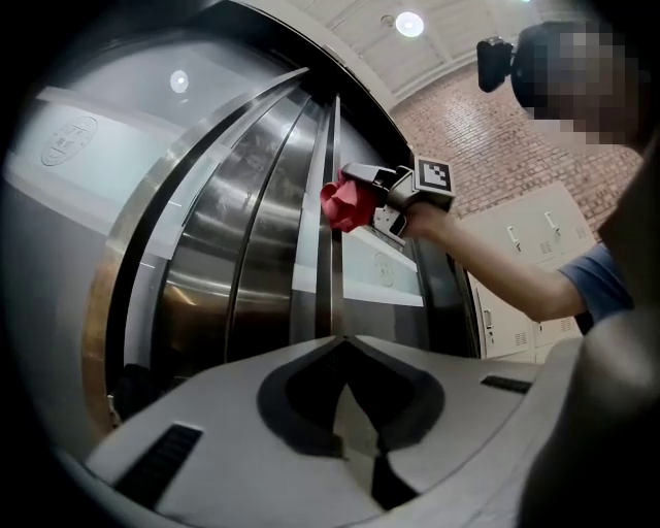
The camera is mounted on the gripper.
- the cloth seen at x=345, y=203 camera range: 0.232 metres
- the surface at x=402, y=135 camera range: 1.035 metres
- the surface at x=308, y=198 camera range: 0.340 metres
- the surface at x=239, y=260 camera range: 0.200 metres
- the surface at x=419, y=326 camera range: 0.628 metres
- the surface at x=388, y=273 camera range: 0.561 metres
